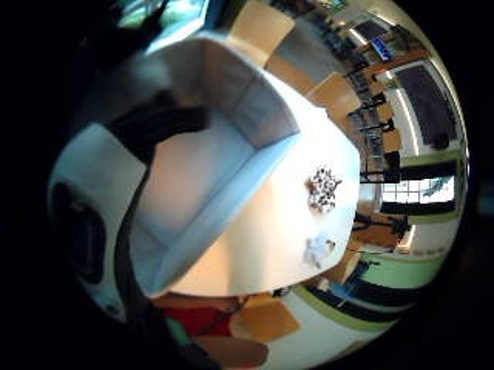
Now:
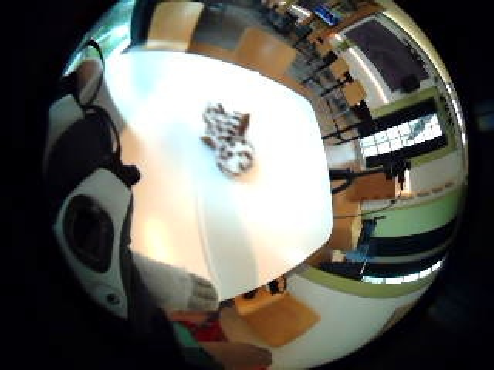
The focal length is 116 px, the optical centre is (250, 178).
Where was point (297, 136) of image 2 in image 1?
[345, 188]
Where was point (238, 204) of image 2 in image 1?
[306, 232]
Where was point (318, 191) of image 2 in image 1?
[344, 230]
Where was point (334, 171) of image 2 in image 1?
[359, 217]
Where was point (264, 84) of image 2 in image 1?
[336, 139]
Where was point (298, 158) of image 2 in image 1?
[341, 205]
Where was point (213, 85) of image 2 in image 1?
[310, 138]
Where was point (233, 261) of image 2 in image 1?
[291, 266]
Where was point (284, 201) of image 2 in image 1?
[326, 233]
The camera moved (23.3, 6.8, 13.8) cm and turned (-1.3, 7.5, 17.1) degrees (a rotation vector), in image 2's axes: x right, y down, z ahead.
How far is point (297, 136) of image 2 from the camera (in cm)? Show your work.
Same point in image 1: (345, 188)
Lens distortion: too large to triangulate
Estimated depth: about 41.3 cm
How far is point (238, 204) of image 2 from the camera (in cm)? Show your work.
Same point in image 1: (306, 232)
Lens distortion: too large to triangulate
Estimated depth: about 27.5 cm
